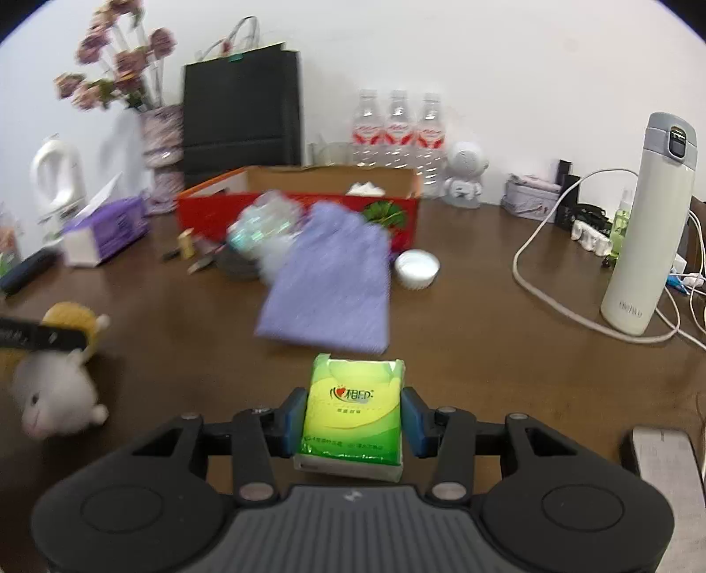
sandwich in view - 0
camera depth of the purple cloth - 273mm
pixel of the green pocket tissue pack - (353, 418)
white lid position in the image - (417, 268)
